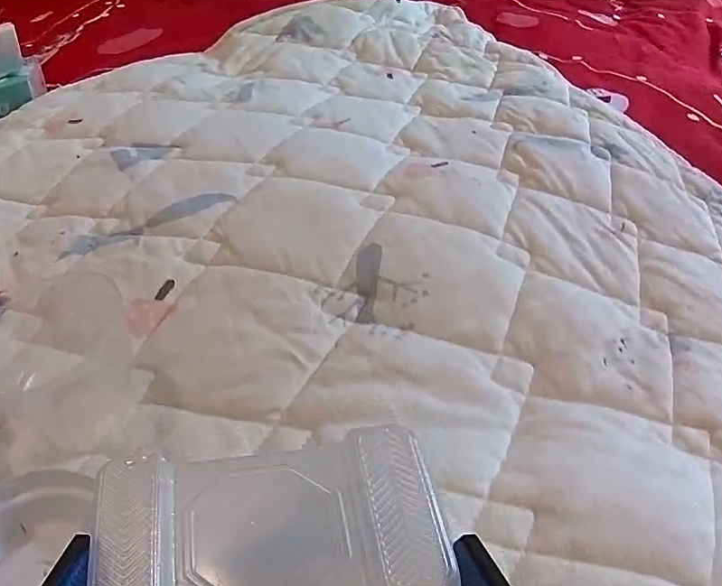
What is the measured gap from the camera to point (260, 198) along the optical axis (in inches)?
11.89

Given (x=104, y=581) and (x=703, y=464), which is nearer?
(x=104, y=581)

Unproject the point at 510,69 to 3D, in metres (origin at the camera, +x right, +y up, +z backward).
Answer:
(0.145, 0.215, -0.488)

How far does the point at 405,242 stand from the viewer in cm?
27.3

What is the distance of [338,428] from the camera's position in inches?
7.34

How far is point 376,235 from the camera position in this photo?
0.276 meters

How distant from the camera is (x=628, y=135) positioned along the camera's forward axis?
0.387 meters

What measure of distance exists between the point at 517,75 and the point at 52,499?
1.608ft

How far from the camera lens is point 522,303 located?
0.243 m

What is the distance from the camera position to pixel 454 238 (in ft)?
0.908

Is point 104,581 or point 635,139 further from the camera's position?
point 635,139

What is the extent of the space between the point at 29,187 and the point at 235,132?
15.1 centimetres

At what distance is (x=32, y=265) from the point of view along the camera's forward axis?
0.901 feet

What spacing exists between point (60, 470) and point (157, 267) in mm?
115

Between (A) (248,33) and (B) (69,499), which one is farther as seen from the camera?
(A) (248,33)

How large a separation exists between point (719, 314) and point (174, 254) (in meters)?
0.281

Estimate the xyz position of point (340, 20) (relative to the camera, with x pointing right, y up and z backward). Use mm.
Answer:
(-11, 291, -541)

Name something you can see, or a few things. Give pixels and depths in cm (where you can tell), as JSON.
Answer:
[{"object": "clear plastic clamshell box", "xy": [263, 553]}, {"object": "quilt", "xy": [363, 236], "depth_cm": 27.6}]
